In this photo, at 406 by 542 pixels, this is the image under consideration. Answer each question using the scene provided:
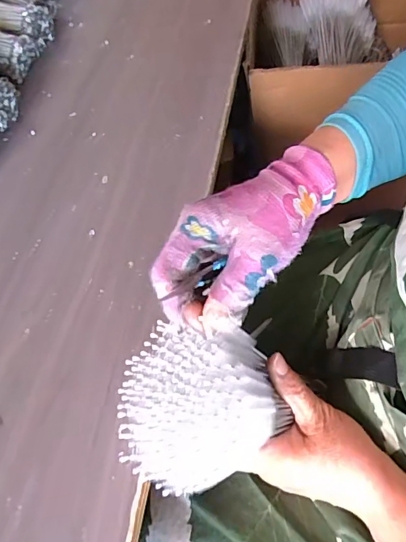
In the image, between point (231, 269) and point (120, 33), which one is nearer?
point (231, 269)

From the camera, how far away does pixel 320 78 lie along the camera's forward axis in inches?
20.70

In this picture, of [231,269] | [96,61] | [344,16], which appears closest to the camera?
[231,269]

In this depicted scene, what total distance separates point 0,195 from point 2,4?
0.906ft

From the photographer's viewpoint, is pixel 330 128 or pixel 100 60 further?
pixel 100 60

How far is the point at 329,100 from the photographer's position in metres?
0.558

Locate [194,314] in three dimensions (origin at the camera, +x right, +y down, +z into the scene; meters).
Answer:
(-0.003, 0.026, 0.276)

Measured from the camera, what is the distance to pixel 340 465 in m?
0.296

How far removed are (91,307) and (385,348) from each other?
0.230m

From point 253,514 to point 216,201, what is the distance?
24.6 centimetres

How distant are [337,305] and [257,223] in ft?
0.578

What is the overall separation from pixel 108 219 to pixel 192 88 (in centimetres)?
19.4

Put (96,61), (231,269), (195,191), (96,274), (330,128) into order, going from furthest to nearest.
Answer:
(96,61)
(195,191)
(96,274)
(330,128)
(231,269)

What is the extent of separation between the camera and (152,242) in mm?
392

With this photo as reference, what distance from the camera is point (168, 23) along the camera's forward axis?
1.820ft

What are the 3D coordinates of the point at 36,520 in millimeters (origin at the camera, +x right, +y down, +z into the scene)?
(-100, 152, 297)

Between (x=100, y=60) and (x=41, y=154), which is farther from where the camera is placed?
(x=100, y=60)

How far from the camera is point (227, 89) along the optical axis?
1.586ft

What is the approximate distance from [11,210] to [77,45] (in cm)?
25.0

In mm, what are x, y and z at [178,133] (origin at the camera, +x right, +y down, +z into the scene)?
(-24, -145, 456)

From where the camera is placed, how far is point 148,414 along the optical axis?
28.9 cm

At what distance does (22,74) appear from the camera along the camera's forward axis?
19.97 inches

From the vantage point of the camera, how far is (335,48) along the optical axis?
0.626m
